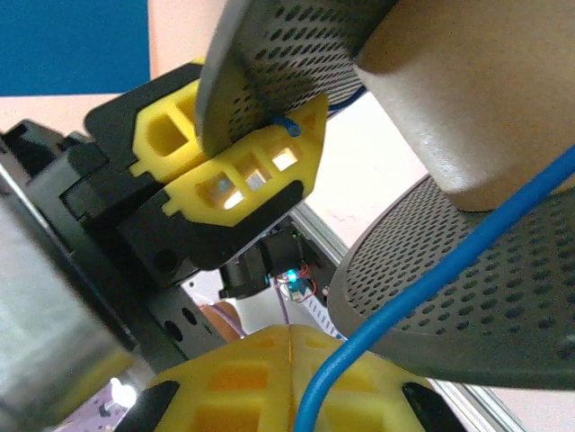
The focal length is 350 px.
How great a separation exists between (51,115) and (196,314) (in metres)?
0.571

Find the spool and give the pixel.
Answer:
[467, 108]

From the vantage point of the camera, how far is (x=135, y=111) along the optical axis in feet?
0.317

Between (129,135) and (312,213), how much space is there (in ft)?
1.369

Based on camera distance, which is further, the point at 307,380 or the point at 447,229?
the point at 447,229

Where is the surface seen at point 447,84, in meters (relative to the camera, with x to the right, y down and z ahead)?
(0.041, -0.033, 0.088)

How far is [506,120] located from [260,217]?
0.066 meters

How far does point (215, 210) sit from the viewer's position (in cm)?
9.6

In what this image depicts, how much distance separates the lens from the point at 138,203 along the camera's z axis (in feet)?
0.315

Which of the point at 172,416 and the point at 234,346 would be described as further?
the point at 234,346

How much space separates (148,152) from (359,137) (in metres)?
0.335

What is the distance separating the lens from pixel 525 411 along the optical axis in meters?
0.309

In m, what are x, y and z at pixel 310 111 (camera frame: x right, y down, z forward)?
(0.008, -0.034, 0.114)

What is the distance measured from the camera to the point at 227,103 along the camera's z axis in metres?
0.075

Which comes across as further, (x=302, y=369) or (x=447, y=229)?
(x=447, y=229)

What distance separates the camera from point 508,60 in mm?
77

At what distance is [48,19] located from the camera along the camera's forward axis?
464 mm

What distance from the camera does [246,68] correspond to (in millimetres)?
68

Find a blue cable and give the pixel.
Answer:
[430,279]
